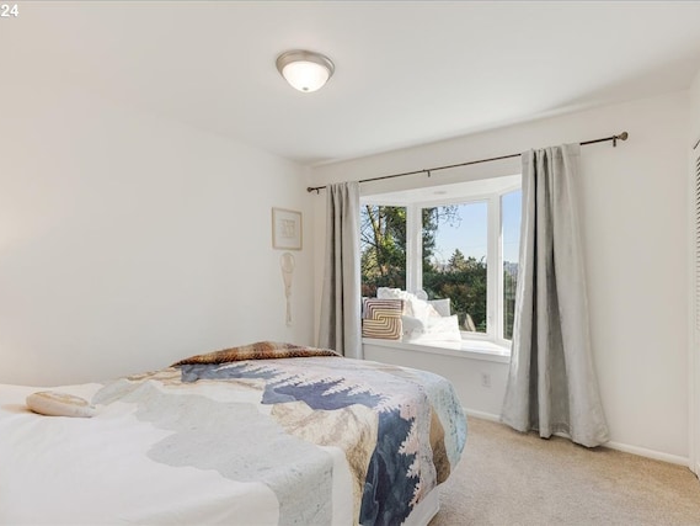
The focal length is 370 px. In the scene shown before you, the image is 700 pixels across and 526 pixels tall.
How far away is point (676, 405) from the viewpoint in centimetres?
230

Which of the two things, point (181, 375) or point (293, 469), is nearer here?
point (293, 469)

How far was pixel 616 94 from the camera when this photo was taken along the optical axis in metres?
2.34

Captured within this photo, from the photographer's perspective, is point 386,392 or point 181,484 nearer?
point 181,484

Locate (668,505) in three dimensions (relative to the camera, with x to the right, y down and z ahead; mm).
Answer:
(1643, 1249, 1882)

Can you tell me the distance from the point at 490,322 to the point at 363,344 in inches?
49.1

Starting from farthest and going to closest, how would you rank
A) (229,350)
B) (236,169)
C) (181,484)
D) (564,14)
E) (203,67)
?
(236,169) > (229,350) > (203,67) > (564,14) > (181,484)

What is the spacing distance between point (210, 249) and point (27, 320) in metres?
1.24

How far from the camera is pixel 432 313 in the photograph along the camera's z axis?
3718 millimetres

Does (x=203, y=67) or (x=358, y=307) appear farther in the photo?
(x=358, y=307)

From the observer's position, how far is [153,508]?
0.86 meters

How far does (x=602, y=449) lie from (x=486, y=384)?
848 millimetres

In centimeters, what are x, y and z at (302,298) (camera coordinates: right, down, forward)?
(-50, 37, 389)

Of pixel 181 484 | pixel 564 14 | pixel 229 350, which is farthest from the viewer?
pixel 229 350

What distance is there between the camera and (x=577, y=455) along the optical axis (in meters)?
2.39

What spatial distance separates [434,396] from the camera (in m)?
1.82

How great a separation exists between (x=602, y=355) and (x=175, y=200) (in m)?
3.26

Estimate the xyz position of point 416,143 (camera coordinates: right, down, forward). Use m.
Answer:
(0.60, -1.07, 3.30)

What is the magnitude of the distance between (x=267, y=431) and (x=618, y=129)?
2822 millimetres

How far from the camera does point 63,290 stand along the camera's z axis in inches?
87.9

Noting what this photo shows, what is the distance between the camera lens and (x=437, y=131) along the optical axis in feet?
9.85

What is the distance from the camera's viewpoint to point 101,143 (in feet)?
7.90

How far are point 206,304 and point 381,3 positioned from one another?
94.7 inches
